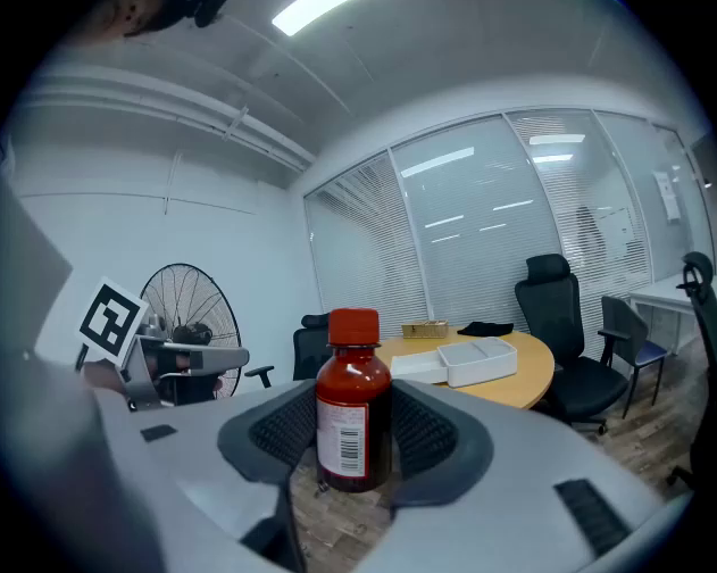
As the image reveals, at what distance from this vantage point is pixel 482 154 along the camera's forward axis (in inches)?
37.57

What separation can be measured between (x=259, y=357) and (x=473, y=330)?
5.120 feet

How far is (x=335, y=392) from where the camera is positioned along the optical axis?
0.285 ft

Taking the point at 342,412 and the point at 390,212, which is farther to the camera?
the point at 390,212

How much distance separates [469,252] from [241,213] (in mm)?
1926

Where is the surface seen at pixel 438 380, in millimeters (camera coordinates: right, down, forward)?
(266, 312, 500)

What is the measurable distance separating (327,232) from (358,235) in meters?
0.363

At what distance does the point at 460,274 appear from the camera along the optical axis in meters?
1.128

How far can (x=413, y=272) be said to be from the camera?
131.2cm

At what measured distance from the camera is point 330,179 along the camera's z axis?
1.582m

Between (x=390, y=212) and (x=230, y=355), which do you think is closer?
(x=230, y=355)

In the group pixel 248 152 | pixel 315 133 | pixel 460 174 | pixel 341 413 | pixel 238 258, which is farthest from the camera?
pixel 315 133

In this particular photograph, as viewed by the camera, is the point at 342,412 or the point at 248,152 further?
the point at 248,152

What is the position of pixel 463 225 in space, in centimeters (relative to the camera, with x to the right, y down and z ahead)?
(75.1, -44.2, 109.5)

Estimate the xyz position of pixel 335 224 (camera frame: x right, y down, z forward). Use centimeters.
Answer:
(-22.3, -61.2, 163.7)

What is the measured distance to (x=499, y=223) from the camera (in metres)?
0.966

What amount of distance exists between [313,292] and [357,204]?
0.982 metres

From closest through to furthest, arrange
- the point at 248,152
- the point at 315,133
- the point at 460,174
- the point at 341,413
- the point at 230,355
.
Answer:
the point at 341,413 < the point at 230,355 < the point at 460,174 < the point at 248,152 < the point at 315,133

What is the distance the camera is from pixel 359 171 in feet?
4.816

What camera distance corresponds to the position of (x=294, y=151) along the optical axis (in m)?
1.419

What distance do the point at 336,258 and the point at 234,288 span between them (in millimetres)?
941

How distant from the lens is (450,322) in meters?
1.177

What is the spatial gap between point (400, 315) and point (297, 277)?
1.077 m
